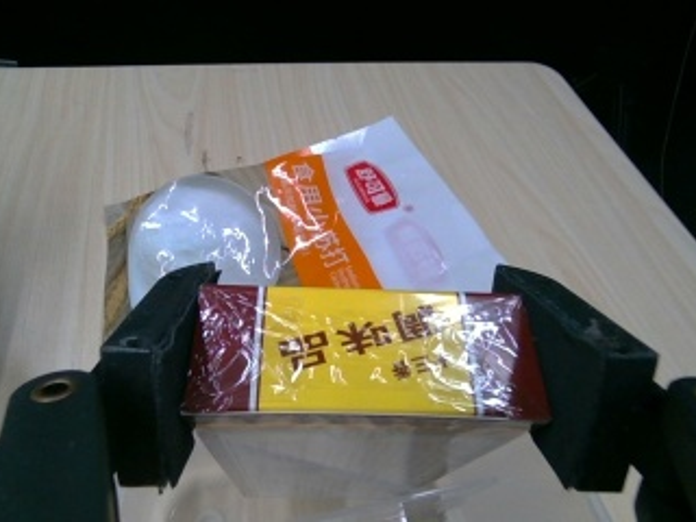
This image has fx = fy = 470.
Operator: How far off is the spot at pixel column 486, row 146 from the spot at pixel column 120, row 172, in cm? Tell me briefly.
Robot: Close to 27.8 cm.
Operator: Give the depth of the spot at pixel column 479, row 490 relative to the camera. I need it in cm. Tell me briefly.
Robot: 22.7 cm.
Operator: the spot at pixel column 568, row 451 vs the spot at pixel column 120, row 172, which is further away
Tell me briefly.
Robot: The spot at pixel column 120, row 172 is farther.
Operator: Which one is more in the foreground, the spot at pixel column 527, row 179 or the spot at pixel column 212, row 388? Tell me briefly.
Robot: The closer one is the spot at pixel column 212, row 388.
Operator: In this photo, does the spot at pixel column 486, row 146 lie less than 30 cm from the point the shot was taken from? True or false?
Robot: False.
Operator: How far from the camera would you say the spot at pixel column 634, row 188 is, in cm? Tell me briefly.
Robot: About 38.8 cm.
